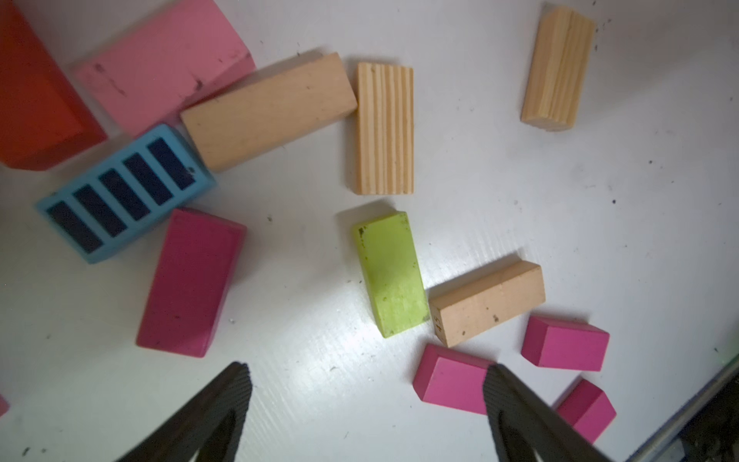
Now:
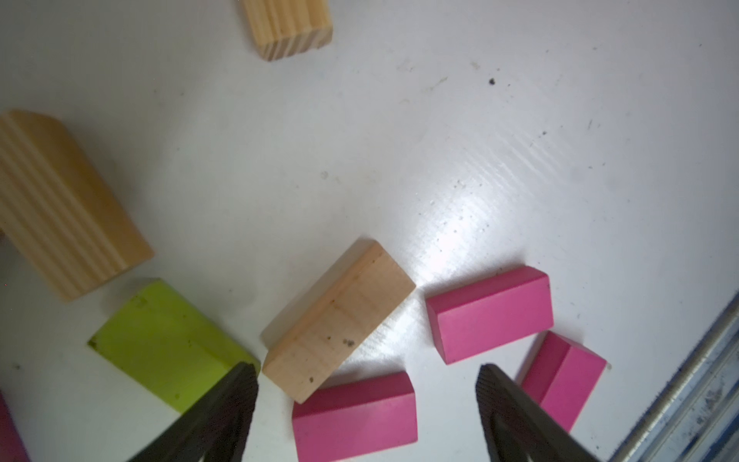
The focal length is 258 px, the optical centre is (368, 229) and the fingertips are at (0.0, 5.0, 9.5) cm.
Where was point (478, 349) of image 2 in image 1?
[557, 364]
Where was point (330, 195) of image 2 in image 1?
[512, 216]
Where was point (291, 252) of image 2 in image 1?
[477, 239]
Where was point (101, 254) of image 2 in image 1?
[402, 176]
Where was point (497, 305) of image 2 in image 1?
[579, 339]
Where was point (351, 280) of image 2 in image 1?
[516, 275]
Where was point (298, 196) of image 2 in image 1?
[497, 206]
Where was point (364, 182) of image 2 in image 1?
[532, 220]
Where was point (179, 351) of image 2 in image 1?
[403, 267]
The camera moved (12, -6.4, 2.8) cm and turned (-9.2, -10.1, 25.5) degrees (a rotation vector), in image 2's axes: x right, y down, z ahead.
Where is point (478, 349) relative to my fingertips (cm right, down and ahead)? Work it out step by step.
In image 1: (557, 364)
Lens distortion: small
Corrected for the turn = (557, 364) rotated by (9.2, 10.1, -25.5) degrees = (664, 221)
Disparity in x = 664 - 478 = 186 px
Pixels from centre = 664 - 368 = 296 px
Depth = (focal length × move right - pixels from centre × move ahead) / disparity = (258 × 12 - 296 × 2.8) / 186 = (3096 - 828.8) / 186 = 2267.2 / 186 = 12.2 cm
Right of the camera ≈ 5.2 cm
Down from the camera ≈ 5.3 cm
Offset = (right, down, depth) - fingertips = (5.2, 5.3, 12.2) - (0.0, 5.0, 9.5) = (5.2, 0.3, 2.7) cm
Between the fingers? no
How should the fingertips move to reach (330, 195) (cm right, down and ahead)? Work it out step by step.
In image 1: (512, 216)
Lens distortion: small
Corrected for the turn = (512, 216) rotated by (9.2, 10.1, -25.5) degrees = (552, 88)
Disparity in x = 552 - 330 = 222 px
Pixels from centre = 552 - 368 = 184 px
Depth = (focal length × move right - pixels from centre × move ahead) / disparity = (258 × 12 - 184 × 2.8) / 222 = (3096 - 515.2) / 222 = 2580.8 / 222 = 11.6 cm
Right of the camera = (x - centre x) × depth / focal length = (330 - 368) × 11.6 / 258 = -1.7 cm
Down from the camera = (y - centre y) × depth / focal length = (195 - 229) × 11.6 / 258 = -1.5 cm
Offset = (right, down, depth) - fingertips = (-1.7, -1.5, 11.6) - (0.0, 5.0, 9.5) = (-1.7, -6.5, 2.1) cm
Between the fingers? no
